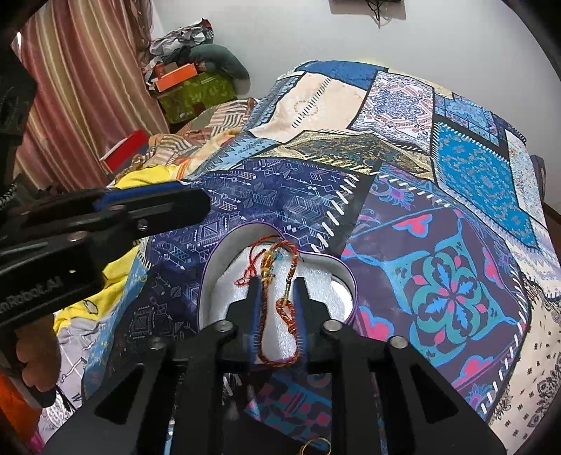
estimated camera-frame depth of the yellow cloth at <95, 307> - 12 inches
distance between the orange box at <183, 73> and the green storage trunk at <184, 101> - 9 inches
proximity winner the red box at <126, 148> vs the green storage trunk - the red box
